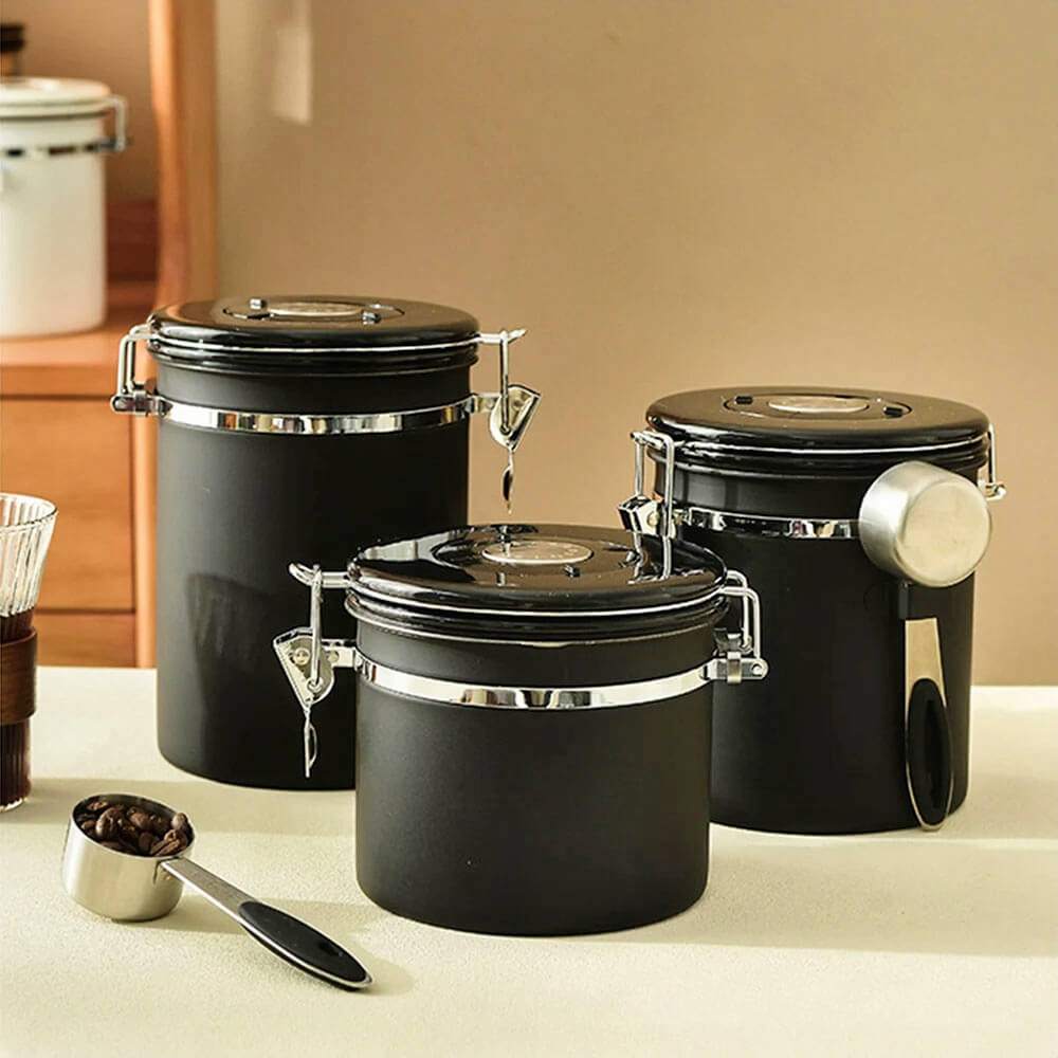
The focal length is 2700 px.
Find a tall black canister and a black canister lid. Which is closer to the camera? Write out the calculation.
Tall black canister: pixel (290, 490), depth ~ 99.7 cm
Black canister lid: pixel (535, 582), depth ~ 86.5 cm
Comparison: 86.5 < 99.7
Closer: black canister lid
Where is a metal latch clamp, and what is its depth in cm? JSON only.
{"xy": [312, 652], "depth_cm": 91.8}
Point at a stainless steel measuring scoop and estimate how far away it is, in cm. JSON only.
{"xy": [166, 885], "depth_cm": 88.8}
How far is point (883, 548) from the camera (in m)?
0.933
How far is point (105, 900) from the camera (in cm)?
88.7
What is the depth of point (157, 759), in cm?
105.3
